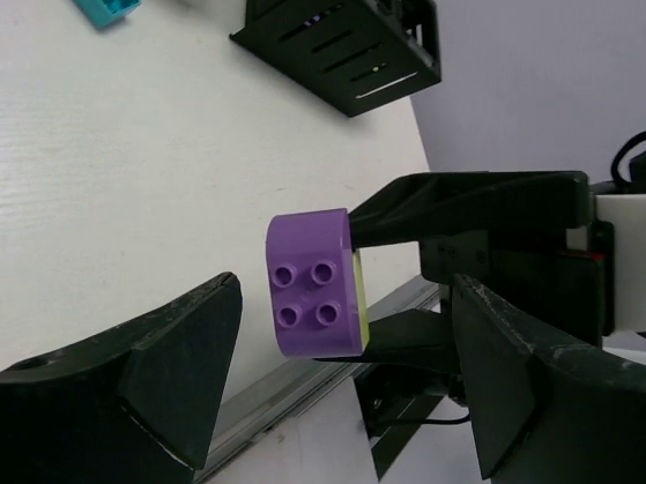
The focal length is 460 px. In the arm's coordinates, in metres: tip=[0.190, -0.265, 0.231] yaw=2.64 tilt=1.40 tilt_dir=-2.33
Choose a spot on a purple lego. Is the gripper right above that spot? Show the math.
Purple lego: pixel (310, 281)
Going straight down, the gripper lands at: (49, 338)
Gap right in the image: about 0.015 m
Gap up in the image: about 0.010 m
Image right, in the arm's axes = (cos(yaw), sin(yaw)) = (cos(2.64), sin(2.64)) = (-0.877, 0.481)
Image up, in the arm's axes = (-sin(yaw), cos(yaw)) = (-0.481, -0.877)
Move = gap right * image right + gap up * image up = 0.015 * (-0.877, 0.481) + 0.010 * (-0.481, -0.877) = (-0.018, -0.002) m
Target = tip + move = (0.190, -0.265) + (-0.018, -0.002) = (0.172, -0.267) m
Distance to move = sqrt((-0.018)^2 + (-0.002)^2) = 0.018 m
Lined up (within 0.02 m)? 0.018 < 0.02, so yes
